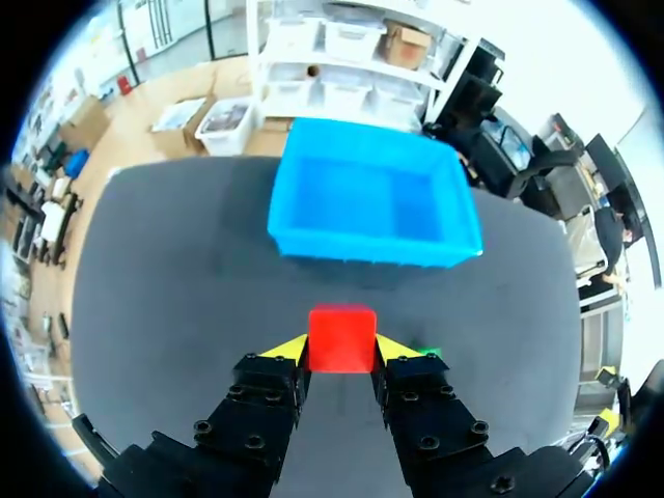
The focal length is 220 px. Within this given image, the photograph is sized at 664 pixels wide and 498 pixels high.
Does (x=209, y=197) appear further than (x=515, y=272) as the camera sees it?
No

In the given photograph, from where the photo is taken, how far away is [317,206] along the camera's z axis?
0.275 meters

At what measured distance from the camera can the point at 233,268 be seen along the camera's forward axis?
0.231 m

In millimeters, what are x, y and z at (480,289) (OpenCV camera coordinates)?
(207, 54, 276)

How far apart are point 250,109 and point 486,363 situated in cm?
156.4

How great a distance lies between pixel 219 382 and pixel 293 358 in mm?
173

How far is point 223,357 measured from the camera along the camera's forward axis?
7.62 inches

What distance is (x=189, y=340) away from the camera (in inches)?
7.48

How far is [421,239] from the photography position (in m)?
0.284

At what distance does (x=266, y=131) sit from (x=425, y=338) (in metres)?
1.531

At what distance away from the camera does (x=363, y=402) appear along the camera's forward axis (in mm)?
203

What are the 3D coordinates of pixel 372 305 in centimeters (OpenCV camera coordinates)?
(3.6, 5.9, 24.4)

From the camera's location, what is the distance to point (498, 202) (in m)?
0.351

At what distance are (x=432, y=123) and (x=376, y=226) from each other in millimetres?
1297

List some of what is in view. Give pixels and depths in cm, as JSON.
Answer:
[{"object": "red cube", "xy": [341, 338], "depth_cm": 10.3}, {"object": "blue box", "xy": [368, 208], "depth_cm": 28.6}]

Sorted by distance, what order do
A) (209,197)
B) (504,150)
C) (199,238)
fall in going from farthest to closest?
(504,150)
(209,197)
(199,238)

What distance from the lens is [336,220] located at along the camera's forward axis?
0.895 ft

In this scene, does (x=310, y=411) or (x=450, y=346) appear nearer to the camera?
(x=310, y=411)
